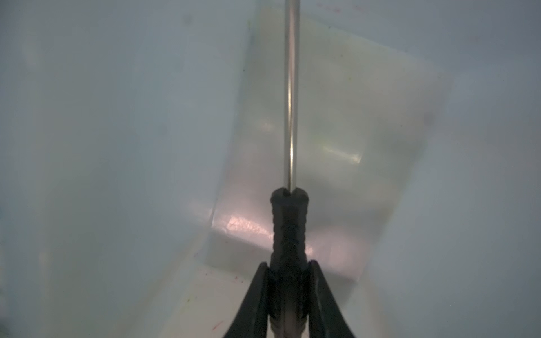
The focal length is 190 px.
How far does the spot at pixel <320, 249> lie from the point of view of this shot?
12.2 cm.

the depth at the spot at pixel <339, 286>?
12.7 cm.

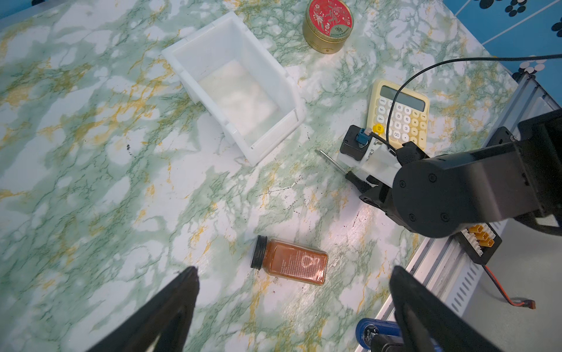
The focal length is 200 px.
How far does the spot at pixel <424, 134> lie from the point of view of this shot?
39.0 cm.

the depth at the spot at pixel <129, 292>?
26.3 cm.

